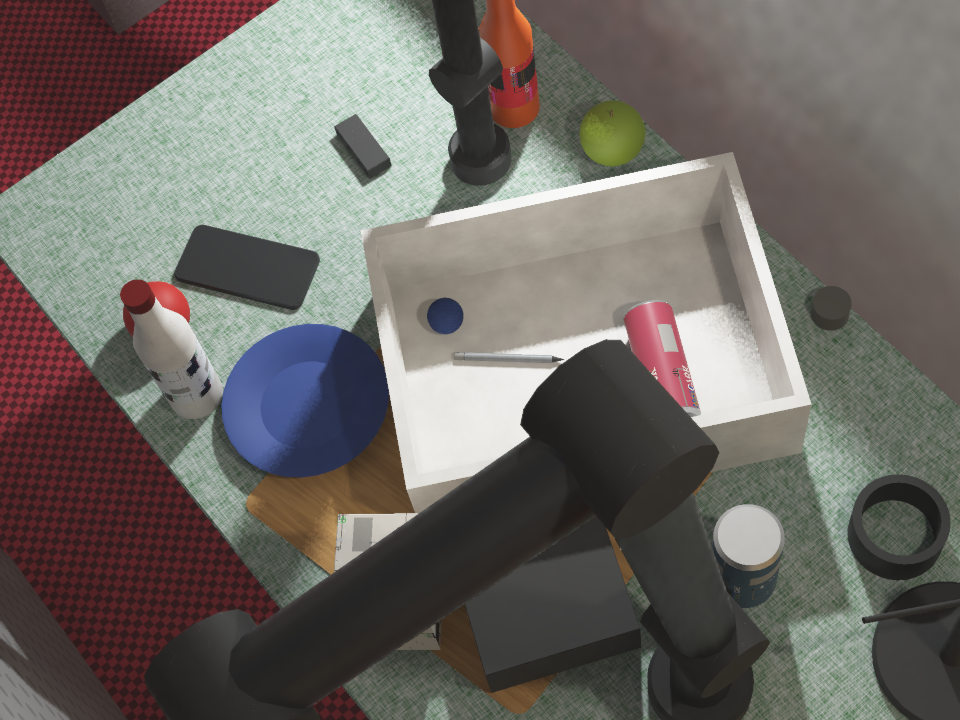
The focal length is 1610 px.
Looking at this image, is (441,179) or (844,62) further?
(441,179)

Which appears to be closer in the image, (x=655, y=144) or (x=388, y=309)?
(x=388, y=309)

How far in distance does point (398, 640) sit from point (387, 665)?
676mm

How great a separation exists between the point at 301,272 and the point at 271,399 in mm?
158

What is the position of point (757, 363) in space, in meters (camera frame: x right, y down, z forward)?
(0.295, 0.004, 1.710)

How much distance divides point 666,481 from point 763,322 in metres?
0.801

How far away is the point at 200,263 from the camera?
1830 millimetres

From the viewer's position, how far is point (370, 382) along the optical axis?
5.690 feet

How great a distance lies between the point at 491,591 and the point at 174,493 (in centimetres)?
110.0

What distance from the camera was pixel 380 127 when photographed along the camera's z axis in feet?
6.231

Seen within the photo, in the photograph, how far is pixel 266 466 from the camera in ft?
5.567

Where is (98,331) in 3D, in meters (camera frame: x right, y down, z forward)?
(-0.430, -0.032, 1.813)

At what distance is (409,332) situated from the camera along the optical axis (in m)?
1.768

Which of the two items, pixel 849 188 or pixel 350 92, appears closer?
pixel 849 188

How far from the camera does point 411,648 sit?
1606 mm

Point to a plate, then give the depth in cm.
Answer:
(305,400), 174.2 cm

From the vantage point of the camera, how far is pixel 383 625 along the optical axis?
937 millimetres

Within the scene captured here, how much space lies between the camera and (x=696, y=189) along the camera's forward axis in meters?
1.721
